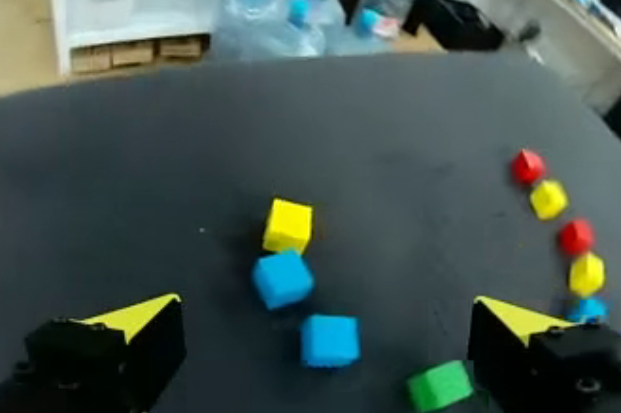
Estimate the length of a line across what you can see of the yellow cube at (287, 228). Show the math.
Actual size ≈ 3.4 cm
Edge pixels: (267, 223), (311, 234)
Size in pixels = √((311 − 267)² + (234 − 223)²) = 45 px
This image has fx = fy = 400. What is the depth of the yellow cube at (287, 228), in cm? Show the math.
Distance from the camera = focal length × actual size / size in pixels = 400 × 3.4 / 45 = 30.2 cm
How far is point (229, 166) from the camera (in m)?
0.351
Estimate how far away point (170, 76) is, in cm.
40.8
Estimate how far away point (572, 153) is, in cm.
58.2
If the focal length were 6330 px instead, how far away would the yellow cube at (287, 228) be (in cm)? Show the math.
Distance from the camera = focal length × actual size / size in pixels = 6330 × 3.4 / 45 = 478.3 cm
